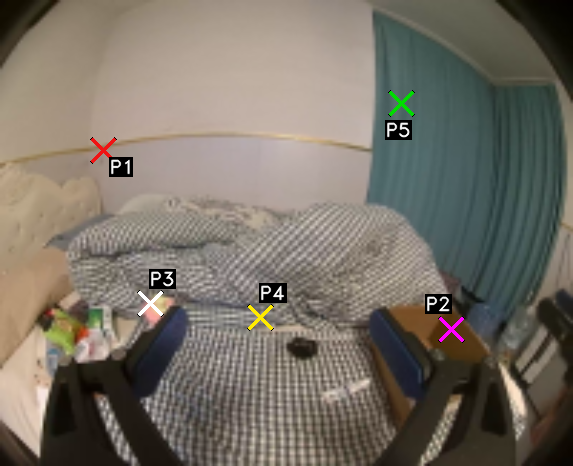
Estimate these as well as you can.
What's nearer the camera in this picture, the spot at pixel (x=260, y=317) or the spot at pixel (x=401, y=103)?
spot at pixel (x=260, y=317)
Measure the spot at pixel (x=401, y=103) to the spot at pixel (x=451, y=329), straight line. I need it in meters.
1.500
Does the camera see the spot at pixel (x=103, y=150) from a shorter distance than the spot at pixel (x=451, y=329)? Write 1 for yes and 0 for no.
0
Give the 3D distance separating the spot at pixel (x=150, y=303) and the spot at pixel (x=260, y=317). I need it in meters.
0.302
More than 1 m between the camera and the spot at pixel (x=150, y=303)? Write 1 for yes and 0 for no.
0
